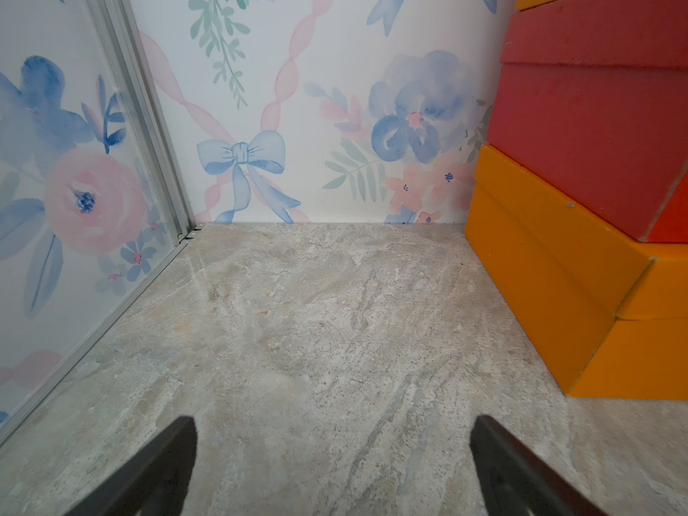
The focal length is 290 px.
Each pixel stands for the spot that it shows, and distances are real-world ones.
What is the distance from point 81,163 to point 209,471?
35.6 cm

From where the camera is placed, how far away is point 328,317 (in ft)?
0.968

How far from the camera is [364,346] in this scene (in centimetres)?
26.4

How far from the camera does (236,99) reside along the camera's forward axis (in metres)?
0.418

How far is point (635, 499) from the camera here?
17.0cm

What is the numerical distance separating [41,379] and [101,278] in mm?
116

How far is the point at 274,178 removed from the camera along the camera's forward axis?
47.0cm

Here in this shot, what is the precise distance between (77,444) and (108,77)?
401 millimetres

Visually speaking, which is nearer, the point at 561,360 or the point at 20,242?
the point at 561,360

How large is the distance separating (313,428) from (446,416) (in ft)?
0.318

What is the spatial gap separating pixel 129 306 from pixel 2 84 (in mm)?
224

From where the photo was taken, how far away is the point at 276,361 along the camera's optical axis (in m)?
0.253

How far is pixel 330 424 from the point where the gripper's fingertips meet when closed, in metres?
0.128

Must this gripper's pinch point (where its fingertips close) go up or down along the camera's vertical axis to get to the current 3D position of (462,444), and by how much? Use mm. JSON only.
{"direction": "down", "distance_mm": 66}

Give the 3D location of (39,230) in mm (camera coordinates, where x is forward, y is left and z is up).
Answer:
(289, 314, 26)

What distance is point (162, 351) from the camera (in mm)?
263

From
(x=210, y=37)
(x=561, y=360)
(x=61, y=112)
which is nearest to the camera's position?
(x=561, y=360)

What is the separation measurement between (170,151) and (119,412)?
1.200 ft

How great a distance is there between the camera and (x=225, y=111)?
42.7cm

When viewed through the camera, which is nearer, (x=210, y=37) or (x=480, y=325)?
(x=480, y=325)

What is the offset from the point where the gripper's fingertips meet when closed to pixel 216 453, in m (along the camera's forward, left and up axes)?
(0.097, 0.084, -0.072)

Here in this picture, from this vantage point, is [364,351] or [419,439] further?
[364,351]

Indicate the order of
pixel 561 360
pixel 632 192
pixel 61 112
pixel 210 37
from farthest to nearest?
1. pixel 210 37
2. pixel 61 112
3. pixel 561 360
4. pixel 632 192

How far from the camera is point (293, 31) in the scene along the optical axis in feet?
1.255

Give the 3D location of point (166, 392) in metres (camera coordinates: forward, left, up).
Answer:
(0.229, 0.145, -0.102)

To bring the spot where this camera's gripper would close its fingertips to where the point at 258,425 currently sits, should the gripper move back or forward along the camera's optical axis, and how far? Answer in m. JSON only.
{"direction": "forward", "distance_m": 0.112}

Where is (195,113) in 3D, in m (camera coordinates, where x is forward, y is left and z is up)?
(0.431, 0.224, 0.202)
